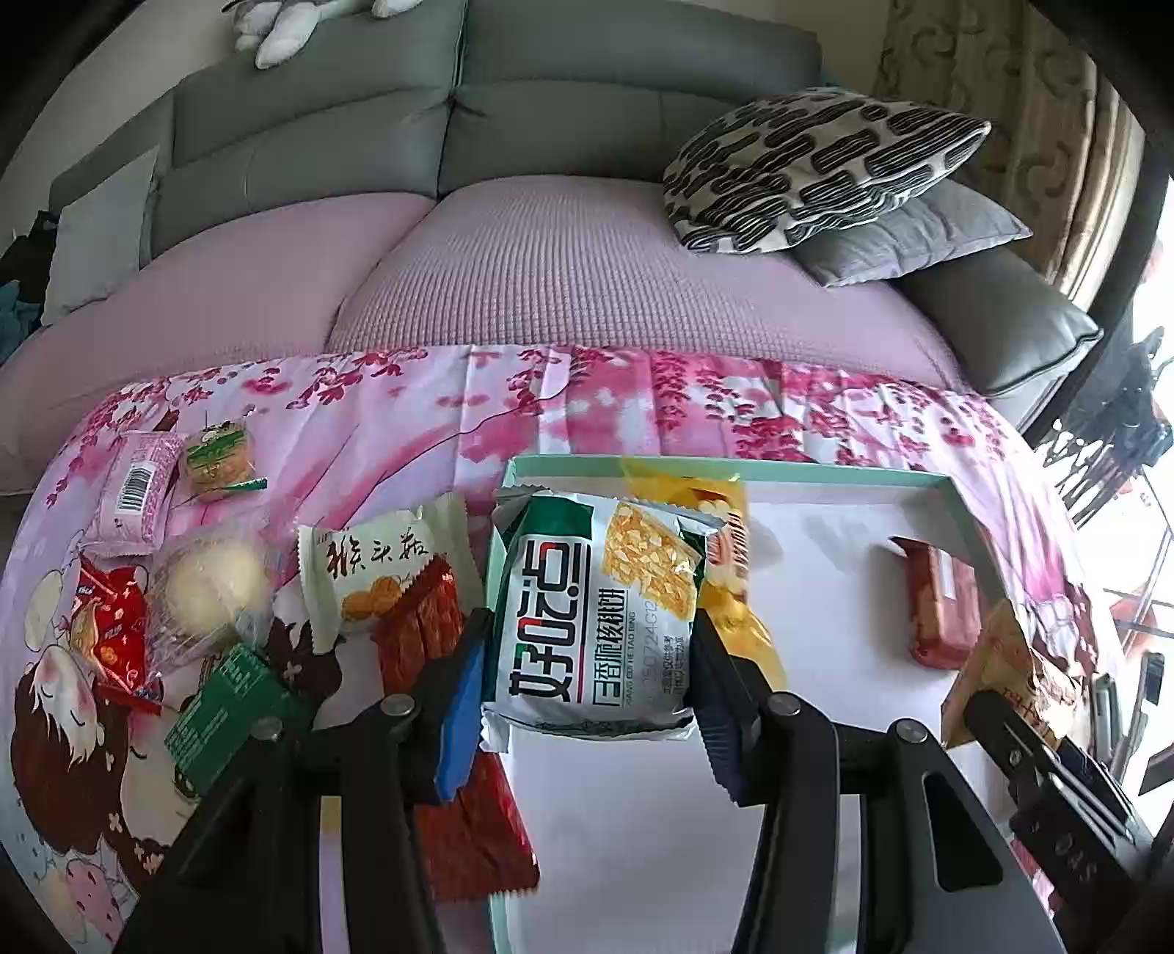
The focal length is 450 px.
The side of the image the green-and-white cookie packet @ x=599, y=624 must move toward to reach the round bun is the left.
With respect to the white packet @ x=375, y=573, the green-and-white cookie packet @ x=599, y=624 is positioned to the right in the frame.
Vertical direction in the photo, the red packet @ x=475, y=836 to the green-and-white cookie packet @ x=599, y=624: up.
